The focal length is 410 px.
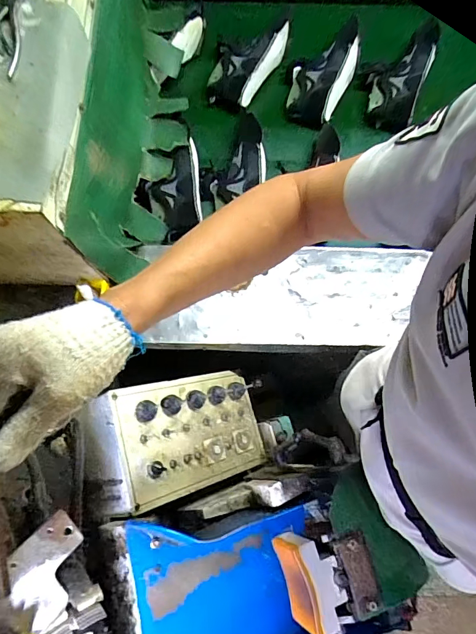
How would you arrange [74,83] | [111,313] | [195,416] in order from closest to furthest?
[111,313]
[74,83]
[195,416]

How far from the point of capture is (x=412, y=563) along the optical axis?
536 mm

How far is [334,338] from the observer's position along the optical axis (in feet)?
2.98

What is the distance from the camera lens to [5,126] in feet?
2.01

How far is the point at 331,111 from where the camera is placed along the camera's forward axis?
1.09m

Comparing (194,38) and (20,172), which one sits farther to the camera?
(194,38)

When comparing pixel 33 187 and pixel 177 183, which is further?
pixel 177 183

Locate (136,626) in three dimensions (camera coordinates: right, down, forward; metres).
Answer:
(-0.160, 0.491, 0.648)

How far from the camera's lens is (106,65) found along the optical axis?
29.81 inches

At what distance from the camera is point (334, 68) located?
103.6 centimetres

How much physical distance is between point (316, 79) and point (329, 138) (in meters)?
0.15

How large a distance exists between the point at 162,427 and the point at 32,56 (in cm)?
66.8

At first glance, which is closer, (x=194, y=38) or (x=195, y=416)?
(x=195, y=416)

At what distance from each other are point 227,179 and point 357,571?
0.80 m

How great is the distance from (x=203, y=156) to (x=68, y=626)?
3.127 feet

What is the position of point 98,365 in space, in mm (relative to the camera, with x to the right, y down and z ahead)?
(-103, 36, 304)

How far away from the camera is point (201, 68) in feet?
3.69

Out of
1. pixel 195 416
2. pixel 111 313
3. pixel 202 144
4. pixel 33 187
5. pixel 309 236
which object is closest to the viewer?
pixel 111 313

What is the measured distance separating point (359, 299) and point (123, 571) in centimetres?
69.8

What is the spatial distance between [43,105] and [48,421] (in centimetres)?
53.2

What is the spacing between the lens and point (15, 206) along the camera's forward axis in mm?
584

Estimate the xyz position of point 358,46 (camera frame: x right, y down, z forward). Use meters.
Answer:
(0.312, -0.697, 1.057)

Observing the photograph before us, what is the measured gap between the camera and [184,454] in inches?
31.62
